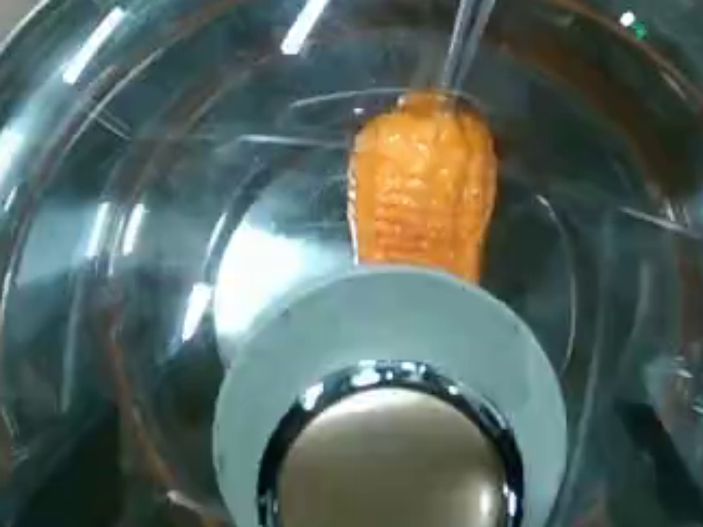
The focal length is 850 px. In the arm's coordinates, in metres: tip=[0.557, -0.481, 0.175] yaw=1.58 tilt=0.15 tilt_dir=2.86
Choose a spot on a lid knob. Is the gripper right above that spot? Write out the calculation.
Lid knob: pixel (391, 465)
Spot straight below the gripper: (369, 419)
Gap right in the picture ≈ 0.004 m
Gap up in the picture ≈ 0.005 m (measured parallel to the ground, though from here the point appears below the landing spot)
Picture right, in the arm's axes = (cos(yaw), sin(yaw)) = (cos(1.58), sin(1.58)) = (-0.009, 1.000)
Picture up, in the arm's axes = (-sin(yaw), cos(yaw)) = (-1.000, -0.009)
Move = gap right × picture right + gap up × picture up = 0.004 × (-0.009, 1.000) + 0.005 × (-1.000, -0.009) = (-0.005, 0.004) m
Goal = tip + move = (0.557, -0.481) + (-0.005, 0.004) = (0.552, -0.477) m
Length of the move = √((-0.005)² + 0.004²) = 0.006 m
Lined up (within 0.02 m)? 0.006 < 0.02, so yes
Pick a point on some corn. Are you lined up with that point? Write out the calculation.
Corn: pixel (419, 183)
Spot straight below the gripper: (369, 419)
Gap right in the picture ≈ 0.011 m
Gap up in the picture ≈ 0.043 m
Picture right, in the arm's axes = (cos(yaw), sin(yaw)) = (cos(1.58), sin(1.58)) = (-0.009, 1.000)
Picture up, in the arm's axes = (-sin(yaw), cos(yaw)) = (-1.000, -0.009)
Move = gap right × picture right + gap up × picture up = 0.011 × (-0.009, 1.000) + 0.043 × (-1.000, -0.009) = (-0.043, 0.011) m
Goal = tip + move = (0.557, -0.481) + (-0.043, 0.011) = (0.514, -0.470) m
Length of the move = √((-0.043)² + 0.011²) = 0.044 m
Lined up (within 0.02 m)? 0.044 ≥ 0.02, so no
